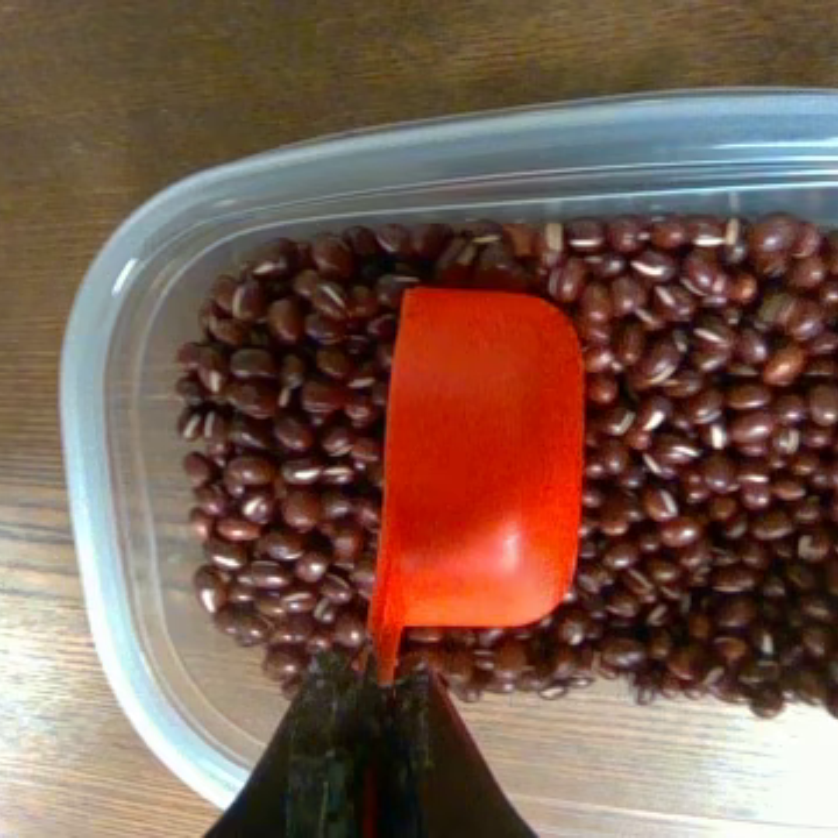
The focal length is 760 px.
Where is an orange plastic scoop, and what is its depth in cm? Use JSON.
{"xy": [480, 503], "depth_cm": 11.4}
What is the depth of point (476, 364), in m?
0.117
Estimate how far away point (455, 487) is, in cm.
11.4
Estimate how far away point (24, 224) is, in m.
0.214
